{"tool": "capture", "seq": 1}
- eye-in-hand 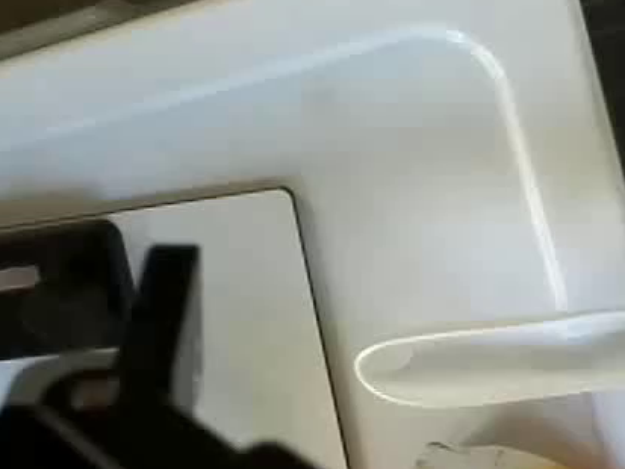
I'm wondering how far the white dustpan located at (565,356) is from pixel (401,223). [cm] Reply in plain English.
approx 10.3 centimeters
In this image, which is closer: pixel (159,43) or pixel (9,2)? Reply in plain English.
Pixel (159,43) is in front.
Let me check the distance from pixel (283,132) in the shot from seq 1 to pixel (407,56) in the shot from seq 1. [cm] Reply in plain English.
That's roughly 6.7 centimeters.
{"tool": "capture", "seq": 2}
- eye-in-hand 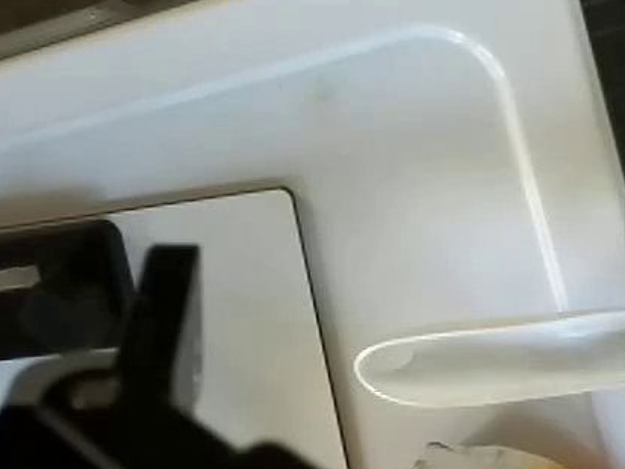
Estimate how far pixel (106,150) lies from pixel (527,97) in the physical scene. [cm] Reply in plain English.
Close to 19.7 centimeters.
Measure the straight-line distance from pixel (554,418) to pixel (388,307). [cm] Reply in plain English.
It's about 9.1 centimeters.
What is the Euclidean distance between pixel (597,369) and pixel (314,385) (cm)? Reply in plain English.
I get 15.0 centimeters.
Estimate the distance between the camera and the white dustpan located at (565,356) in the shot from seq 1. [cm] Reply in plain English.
The depth is 43.8 centimeters.
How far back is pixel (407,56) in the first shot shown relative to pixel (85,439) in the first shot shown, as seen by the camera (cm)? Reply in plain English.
37.1 centimeters.
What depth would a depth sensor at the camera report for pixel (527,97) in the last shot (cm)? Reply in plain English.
About 47.3 centimeters from the camera.
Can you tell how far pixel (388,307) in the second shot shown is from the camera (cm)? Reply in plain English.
That's 51.8 centimeters.
